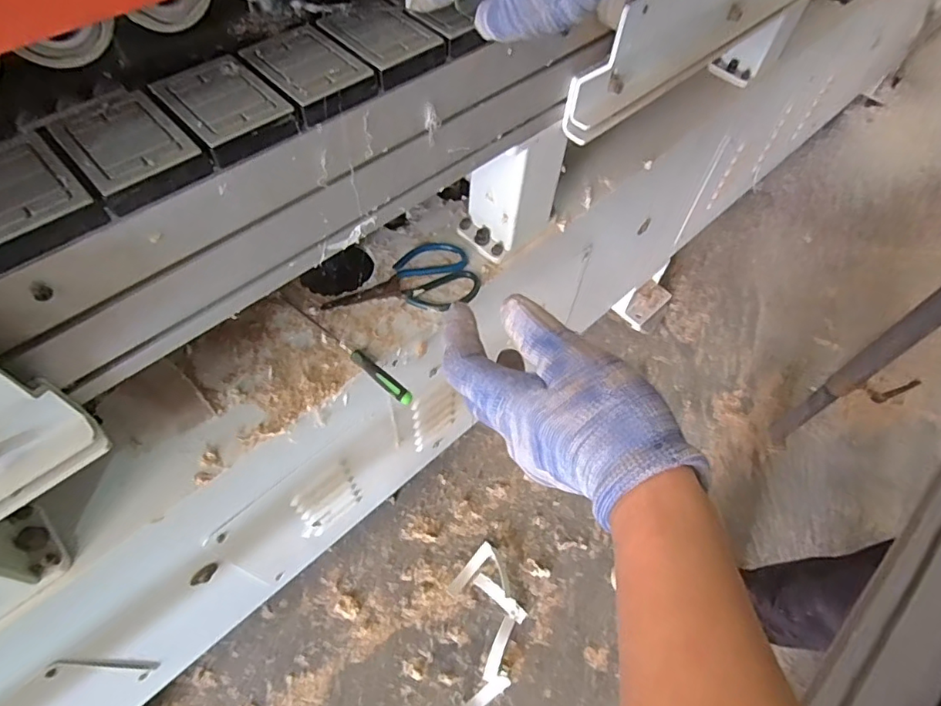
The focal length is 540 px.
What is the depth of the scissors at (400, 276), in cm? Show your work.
Edge pixels: (327, 301), (469, 302)
Real span across the view ~ 17.4 cm
Span in pixels = sqrt((469 - 327)**2 + (302 - 301)**2) = 142 px
Distance from the camera = focal length * real span / span in pixels = 540 * 17.4 / 142 = 66.2 cm
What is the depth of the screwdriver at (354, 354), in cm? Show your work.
Edge pixels: (281, 291), (411, 404)
Real span across the view ~ 19.6 cm
Span in pixels = sqrt((411 - 281)**2 + (404 - 291)**2) = 172 px
Distance from the camera = focal length * real span / span in pixels = 540 * 19.6 / 172 = 61.5 cm
